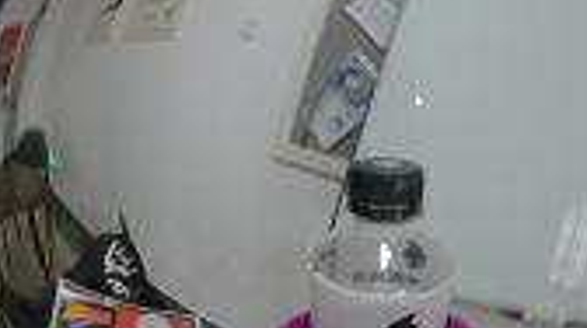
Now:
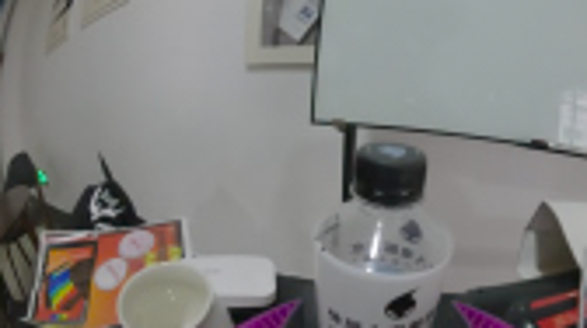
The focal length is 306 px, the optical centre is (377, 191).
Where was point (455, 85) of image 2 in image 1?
[456, 253]
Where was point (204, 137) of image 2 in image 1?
[217, 207]
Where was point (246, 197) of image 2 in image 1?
[244, 273]
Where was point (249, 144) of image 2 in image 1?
[259, 229]
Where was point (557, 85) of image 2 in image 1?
[548, 261]
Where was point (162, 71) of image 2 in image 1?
[191, 128]
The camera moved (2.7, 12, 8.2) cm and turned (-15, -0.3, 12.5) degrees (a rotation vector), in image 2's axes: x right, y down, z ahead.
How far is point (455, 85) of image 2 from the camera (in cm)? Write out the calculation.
Match in image 1: (456, 253)
Lens distortion: too large to triangulate
Estimated depth ~ 50.2 cm
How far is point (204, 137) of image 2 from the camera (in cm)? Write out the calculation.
Match in image 1: (217, 207)
Lens distortion: too large to triangulate
Estimated depth ~ 103.0 cm
